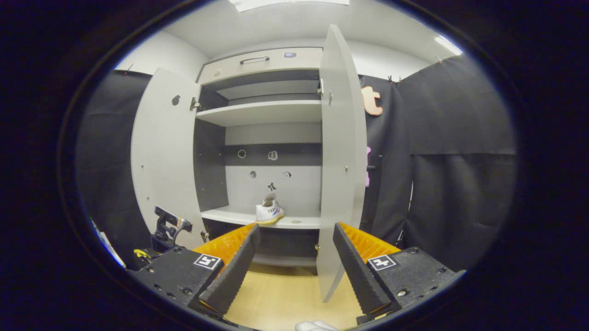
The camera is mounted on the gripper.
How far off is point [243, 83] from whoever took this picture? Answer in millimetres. Roughly 483 mm.
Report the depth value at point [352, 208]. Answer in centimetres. I'd estimate 17.1 cm.
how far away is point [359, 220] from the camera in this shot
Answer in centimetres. 17.0 cm or so.
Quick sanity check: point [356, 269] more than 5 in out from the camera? No
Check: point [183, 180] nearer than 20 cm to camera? No
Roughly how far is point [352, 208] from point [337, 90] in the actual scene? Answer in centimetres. That's roughly 21.7 cm.
